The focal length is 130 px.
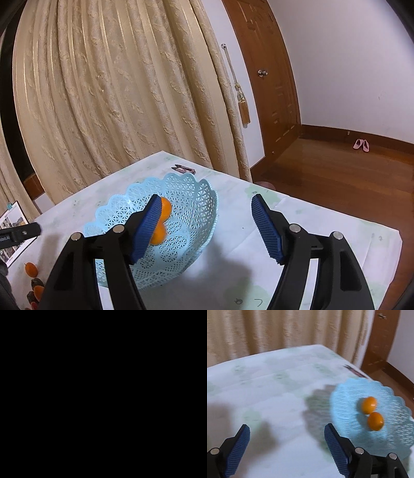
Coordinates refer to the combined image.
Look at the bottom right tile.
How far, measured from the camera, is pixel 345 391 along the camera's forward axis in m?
0.282

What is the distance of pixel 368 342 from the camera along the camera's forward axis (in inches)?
52.10

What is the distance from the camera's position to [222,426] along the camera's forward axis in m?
0.208

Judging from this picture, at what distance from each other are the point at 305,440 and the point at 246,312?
61.3cm

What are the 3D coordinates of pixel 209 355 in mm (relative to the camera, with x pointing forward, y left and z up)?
(461, 497, 200)

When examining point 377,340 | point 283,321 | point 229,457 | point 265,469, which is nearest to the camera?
point 229,457

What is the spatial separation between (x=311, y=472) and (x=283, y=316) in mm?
631

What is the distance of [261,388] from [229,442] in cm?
24.8

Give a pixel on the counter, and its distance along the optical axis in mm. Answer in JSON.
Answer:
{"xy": [268, 390], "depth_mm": 302}

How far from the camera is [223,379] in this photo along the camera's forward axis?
0.306 metres

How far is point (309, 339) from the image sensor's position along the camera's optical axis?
2.543 feet

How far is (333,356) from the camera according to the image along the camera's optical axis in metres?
0.484

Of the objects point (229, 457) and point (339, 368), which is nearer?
point (229, 457)

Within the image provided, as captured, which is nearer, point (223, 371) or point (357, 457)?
point (357, 457)

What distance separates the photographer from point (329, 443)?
10.4 cm

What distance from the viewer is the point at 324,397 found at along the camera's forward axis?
0.312 meters

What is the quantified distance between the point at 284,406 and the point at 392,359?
2448 millimetres

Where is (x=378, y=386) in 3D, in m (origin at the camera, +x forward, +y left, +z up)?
(0.295, -0.179, 0.018)
